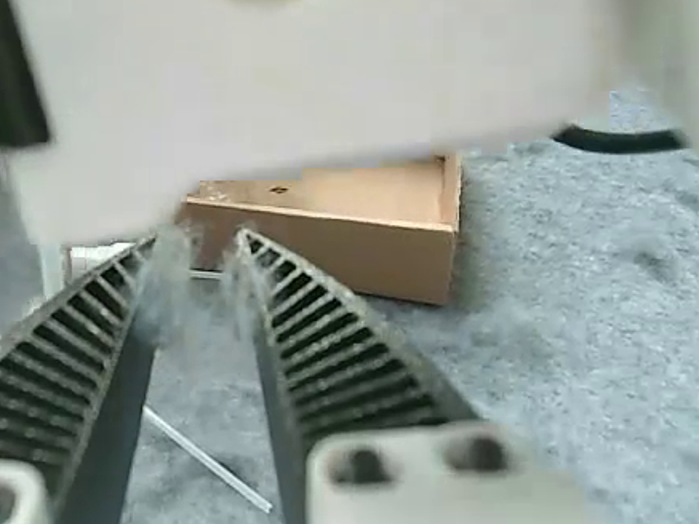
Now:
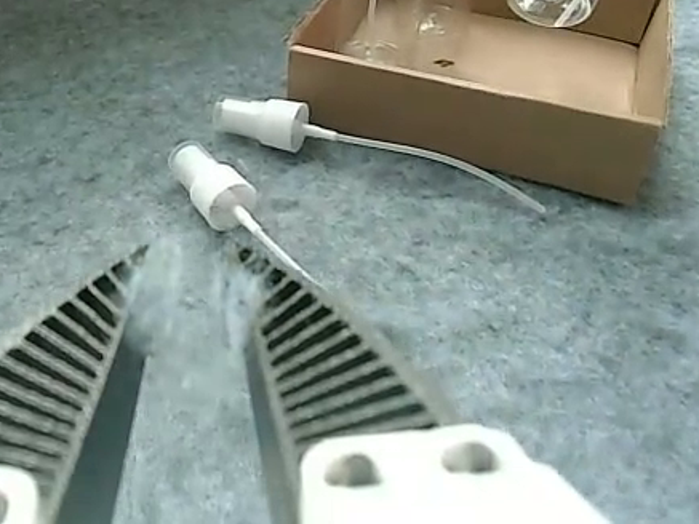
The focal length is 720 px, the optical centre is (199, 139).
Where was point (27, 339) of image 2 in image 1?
on the gripper
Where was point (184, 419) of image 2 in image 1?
out of view
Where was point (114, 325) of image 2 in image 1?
on the gripper
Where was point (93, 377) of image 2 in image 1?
on the gripper
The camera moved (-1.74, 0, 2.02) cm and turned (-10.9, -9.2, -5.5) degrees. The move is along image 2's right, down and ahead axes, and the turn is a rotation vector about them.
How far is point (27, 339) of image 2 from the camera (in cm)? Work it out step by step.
In image 1: it moves with the camera, so can't triangulate
Depth by eye: about 10.6 cm
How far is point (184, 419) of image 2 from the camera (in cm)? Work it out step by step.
In image 1: out of view, so can't triangulate
Depth by eye: about 22.9 cm
